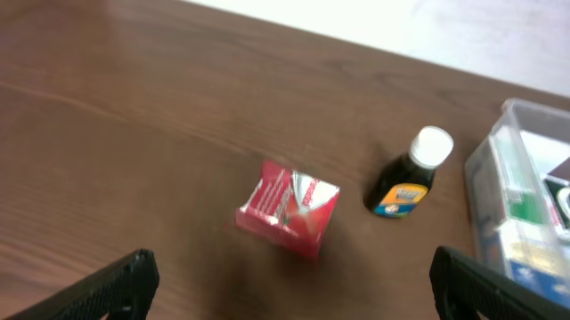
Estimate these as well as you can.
(1) Would a computed width ratio of the white cap at pixel (432, 145) over the red box at pixel (286, 212) above one be a mistake?
Solution: Yes
(2) If a slot were cut just big enough for the red box at pixel (286, 212) to pass through lying flat, could the white cap at pixel (432, 145) also pass through it?
Solution: Yes
